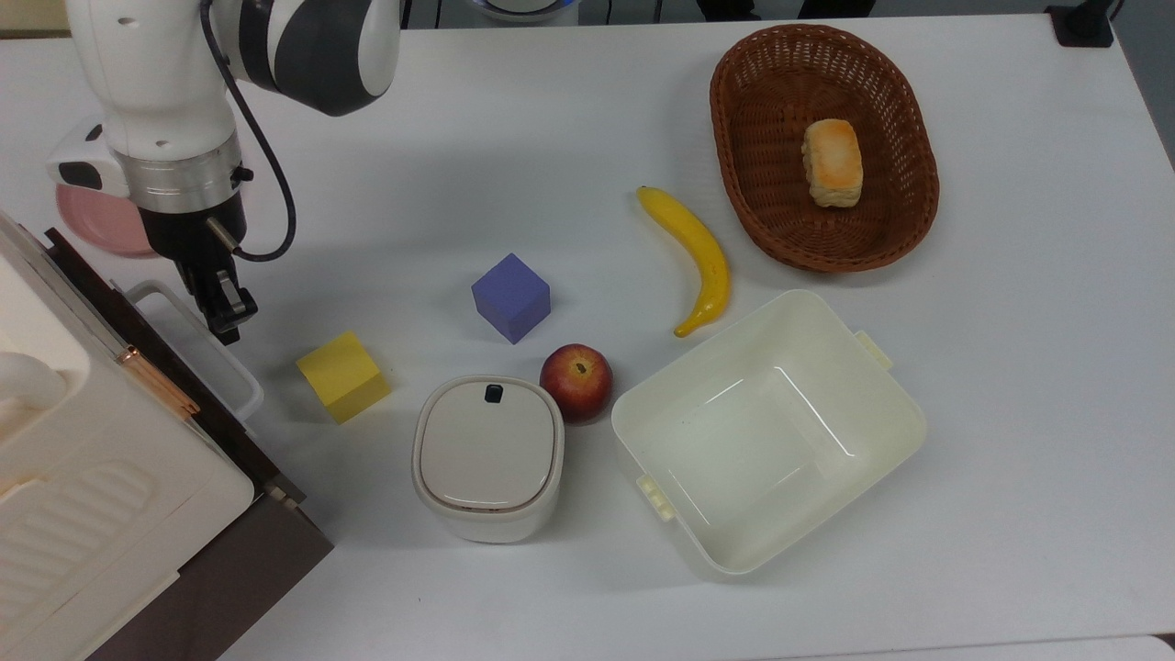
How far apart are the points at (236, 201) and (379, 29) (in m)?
0.18
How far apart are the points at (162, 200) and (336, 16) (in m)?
0.18
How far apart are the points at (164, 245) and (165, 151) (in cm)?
9.7
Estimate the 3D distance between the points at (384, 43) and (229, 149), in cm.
13.6
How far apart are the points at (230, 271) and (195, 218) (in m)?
0.06
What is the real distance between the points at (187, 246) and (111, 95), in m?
0.13
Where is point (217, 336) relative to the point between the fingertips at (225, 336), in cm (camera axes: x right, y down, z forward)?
0.0, 0.0, -1.7
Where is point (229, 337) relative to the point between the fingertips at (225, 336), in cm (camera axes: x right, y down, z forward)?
1.0, 0.1, -1.4
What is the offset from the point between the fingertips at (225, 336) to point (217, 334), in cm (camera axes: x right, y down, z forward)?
0.0, -0.2, -1.8
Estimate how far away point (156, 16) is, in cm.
49.2
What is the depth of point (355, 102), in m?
0.59
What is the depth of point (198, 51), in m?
0.52
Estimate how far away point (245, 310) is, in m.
0.67
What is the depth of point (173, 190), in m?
0.58
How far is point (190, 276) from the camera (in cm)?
66.2
